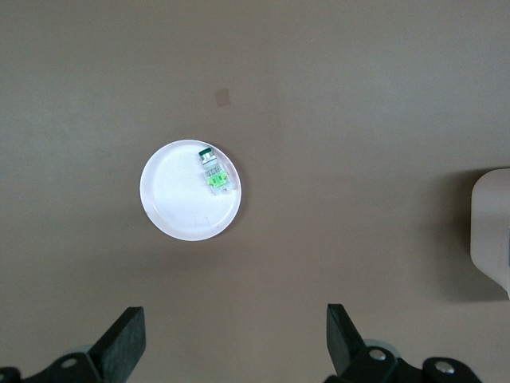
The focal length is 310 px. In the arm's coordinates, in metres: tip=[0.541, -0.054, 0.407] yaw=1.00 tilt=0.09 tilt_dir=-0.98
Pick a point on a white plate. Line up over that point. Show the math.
White plate: pixel (179, 203)
Going straight down, the gripper lands at: (259, 191)
Offset right in the image ≈ -0.150 m
Offset up in the image ≈ -0.020 m
Image right, in the arm's axes = (cos(yaw), sin(yaw)) = (cos(1.00), sin(1.00)) = (0.540, 0.841)
Image up, in the arm's axes = (-sin(yaw), cos(yaw)) = (-0.841, 0.540)
Move = offset right · image right + offset up · image up = -0.150 · (0.540, 0.841) + (-0.020) · (-0.841, 0.540) = (-0.064, -0.137) m
Goal = tip + move = (0.541, -0.054) + (-0.064, -0.137) = (0.477, -0.191) m
Distance to move = √((-0.064)² + (-0.137)²) = 0.151 m
Already lined up (within 0.02 m)? 0.151 ≥ 0.02, so no
